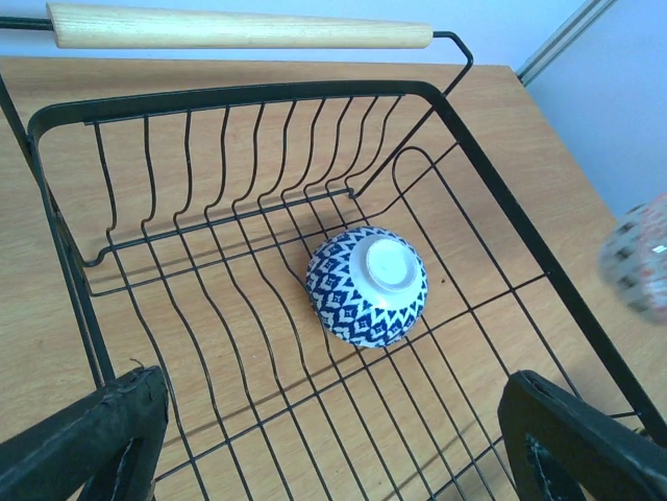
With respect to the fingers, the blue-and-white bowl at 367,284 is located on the right.
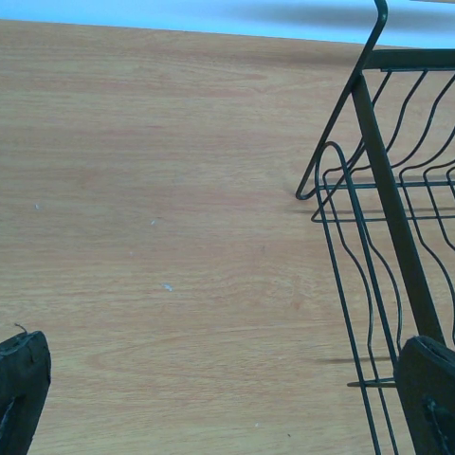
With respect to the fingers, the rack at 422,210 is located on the right.
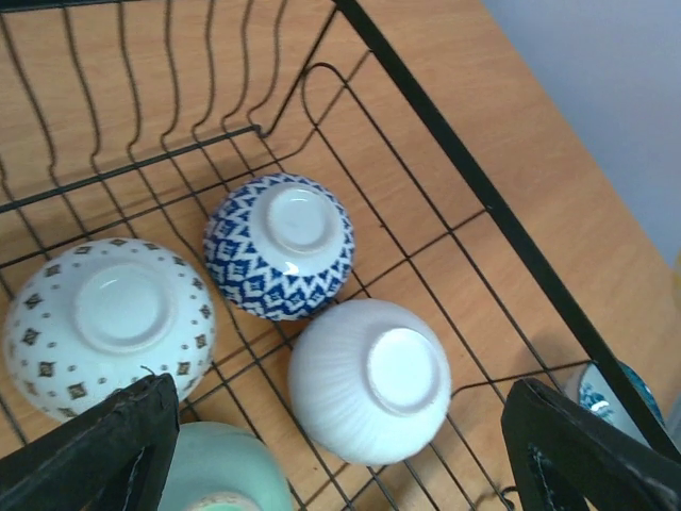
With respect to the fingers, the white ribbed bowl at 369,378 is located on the right.
